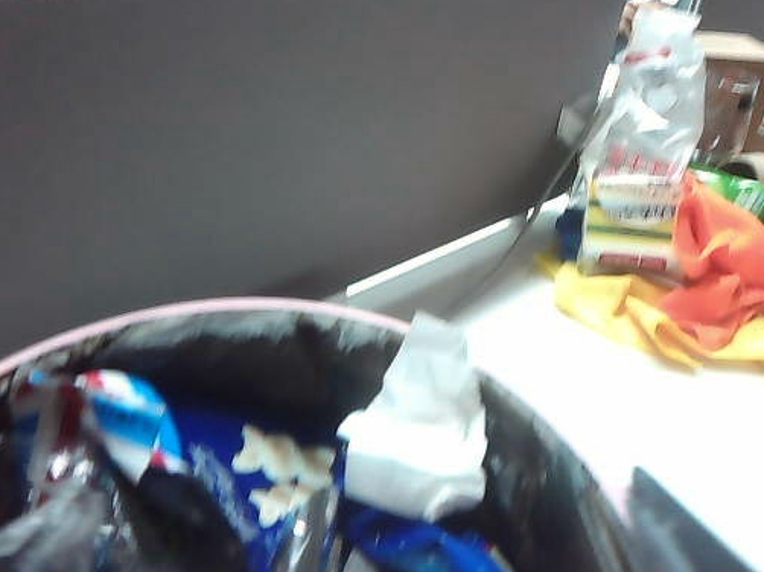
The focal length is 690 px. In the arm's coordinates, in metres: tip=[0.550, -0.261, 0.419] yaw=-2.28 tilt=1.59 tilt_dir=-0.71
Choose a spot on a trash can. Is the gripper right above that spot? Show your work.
Trash can: at (308, 359)
Spot straight below the gripper: below the picture
Offset right in the picture ≈ -0.028 m
Offset up in the picture ≈ 0.160 m
Picture right, in the arm's axes = (cos(yaw), sin(yaw)) = (cos(-2.28), sin(-2.28)) = (-0.651, -0.759)
Picture up, in the arm's axes = (-sin(yaw), cos(yaw)) = (0.759, -0.651)
Move = offset right × picture right + offset up × picture up = -0.028 × (-0.651, -0.759) + 0.160 × (0.759, -0.651) = (0.140, -0.083) m
New position = tip + move = (0.550, -0.261) + (0.140, -0.083) = (0.690, -0.344) m
Distance to move = √(0.140² + (-0.083)²) = 0.163 m
Lined up (within 0.02 m)? 0.163 ≥ 0.02, so no
